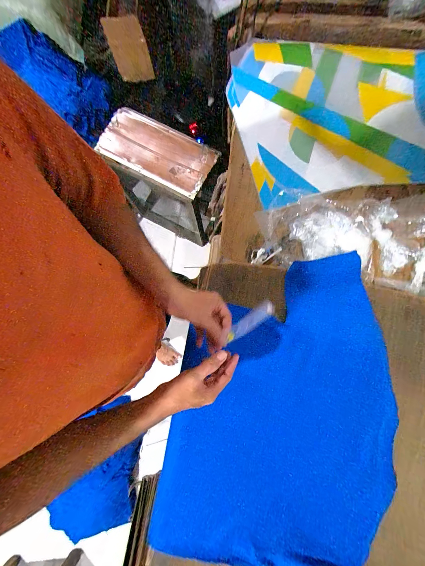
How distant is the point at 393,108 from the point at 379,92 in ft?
0.212

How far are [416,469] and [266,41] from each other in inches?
45.50

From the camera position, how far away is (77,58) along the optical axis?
35.81 inches

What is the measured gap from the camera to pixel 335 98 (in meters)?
0.737

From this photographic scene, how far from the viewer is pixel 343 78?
682 mm

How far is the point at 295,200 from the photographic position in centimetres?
63.7

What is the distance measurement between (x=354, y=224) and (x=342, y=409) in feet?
1.588

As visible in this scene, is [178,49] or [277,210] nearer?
[277,210]

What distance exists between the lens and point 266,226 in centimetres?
63.5

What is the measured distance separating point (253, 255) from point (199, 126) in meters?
0.992

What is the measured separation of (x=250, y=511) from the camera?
0.533m

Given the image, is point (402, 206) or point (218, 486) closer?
point (218, 486)

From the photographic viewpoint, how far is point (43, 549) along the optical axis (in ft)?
4.043

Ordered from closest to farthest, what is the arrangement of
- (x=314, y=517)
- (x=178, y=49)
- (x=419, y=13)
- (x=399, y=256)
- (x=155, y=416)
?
(x=155, y=416)
(x=314, y=517)
(x=399, y=256)
(x=419, y=13)
(x=178, y=49)

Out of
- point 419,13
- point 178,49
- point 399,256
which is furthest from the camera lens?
point 178,49

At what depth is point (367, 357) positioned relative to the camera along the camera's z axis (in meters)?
0.583

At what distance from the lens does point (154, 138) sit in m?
0.949

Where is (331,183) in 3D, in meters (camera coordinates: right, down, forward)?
(0.343, -0.287, 0.664)

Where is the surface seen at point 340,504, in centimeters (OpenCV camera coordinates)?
(29.2, 50.7, 52.7)

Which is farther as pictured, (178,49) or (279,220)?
(178,49)

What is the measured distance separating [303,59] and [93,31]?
82.7 centimetres

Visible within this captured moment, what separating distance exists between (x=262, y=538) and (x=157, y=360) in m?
0.906

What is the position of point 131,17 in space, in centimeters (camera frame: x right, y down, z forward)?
(-31.0, -102.2, 88.9)
